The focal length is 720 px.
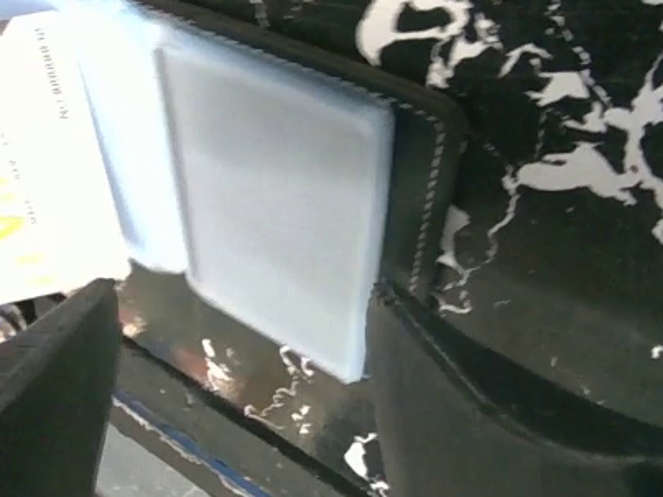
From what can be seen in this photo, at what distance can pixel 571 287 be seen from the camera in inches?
5.71

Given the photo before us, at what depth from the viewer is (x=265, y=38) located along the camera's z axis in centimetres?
13.8

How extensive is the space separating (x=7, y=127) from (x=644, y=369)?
15.4 centimetres

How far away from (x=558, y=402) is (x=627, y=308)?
2.44 inches

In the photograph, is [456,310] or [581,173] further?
[456,310]

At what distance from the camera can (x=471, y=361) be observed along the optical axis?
10.1 centimetres

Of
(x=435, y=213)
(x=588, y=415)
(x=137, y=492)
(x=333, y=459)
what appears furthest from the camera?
(x=137, y=492)

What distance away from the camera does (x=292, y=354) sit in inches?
9.27

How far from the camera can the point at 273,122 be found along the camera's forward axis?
0.14 meters

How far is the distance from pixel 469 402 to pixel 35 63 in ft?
0.43

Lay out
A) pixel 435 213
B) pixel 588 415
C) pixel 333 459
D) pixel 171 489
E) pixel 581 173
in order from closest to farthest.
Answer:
1. pixel 588 415
2. pixel 581 173
3. pixel 435 213
4. pixel 333 459
5. pixel 171 489

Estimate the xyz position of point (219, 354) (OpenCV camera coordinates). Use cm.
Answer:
(-4.3, 4.0, 27.0)

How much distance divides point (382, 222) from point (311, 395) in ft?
0.38

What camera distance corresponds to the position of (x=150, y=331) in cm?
29.7

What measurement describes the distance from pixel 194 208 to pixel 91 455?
0.262 feet

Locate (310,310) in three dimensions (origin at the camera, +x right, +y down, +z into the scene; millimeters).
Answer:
(-6, 16, 188)

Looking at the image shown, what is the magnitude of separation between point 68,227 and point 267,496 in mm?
220

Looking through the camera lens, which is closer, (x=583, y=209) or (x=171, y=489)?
(x=583, y=209)

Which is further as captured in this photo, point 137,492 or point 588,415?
point 137,492

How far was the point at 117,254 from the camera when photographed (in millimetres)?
206

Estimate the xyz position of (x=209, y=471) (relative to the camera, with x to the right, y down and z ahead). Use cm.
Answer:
(-6.7, 12.0, 38.8)

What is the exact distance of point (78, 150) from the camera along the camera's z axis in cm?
18.1

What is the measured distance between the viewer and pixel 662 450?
67 mm
